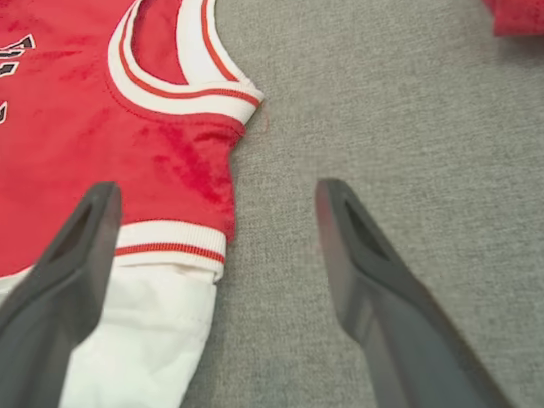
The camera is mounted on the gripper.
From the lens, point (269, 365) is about 15 cm away.
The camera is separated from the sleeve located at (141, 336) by 15 cm.
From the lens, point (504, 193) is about 16 cm away.
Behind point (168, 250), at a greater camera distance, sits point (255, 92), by 3 cm.
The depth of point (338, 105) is 19 cm.
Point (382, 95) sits 19 cm from the camera.
